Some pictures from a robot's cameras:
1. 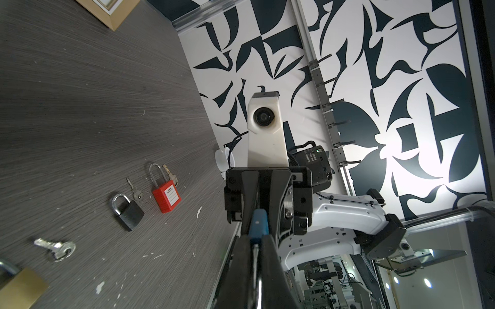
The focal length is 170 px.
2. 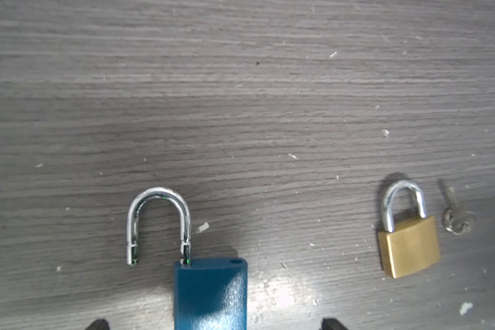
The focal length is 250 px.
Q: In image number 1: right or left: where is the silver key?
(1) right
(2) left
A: 2
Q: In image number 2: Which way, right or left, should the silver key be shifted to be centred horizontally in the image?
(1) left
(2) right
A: 1
